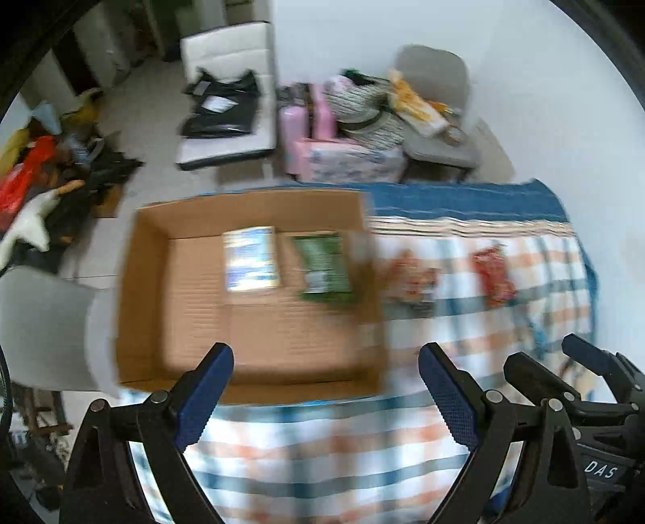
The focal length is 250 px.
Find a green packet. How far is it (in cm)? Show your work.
Position in the image: (323, 264)
Edges: (303, 268), (344, 261)
Span in pixels = √((344 − 303)² + (268 − 261)²) = 42 px
Physical span ≈ 5.6 cm
Distance = focal length × physical span ÷ span in pixels = 250 × 5.6 ÷ 42 = 33.3 cm
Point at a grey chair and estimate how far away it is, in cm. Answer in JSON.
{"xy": [435, 75], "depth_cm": 75.3}
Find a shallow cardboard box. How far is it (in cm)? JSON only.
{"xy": [153, 306], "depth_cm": 30.9}
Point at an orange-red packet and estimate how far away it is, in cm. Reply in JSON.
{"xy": [411, 278], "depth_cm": 32.8}
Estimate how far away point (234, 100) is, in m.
0.79
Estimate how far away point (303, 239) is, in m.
0.35
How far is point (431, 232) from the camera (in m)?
0.39
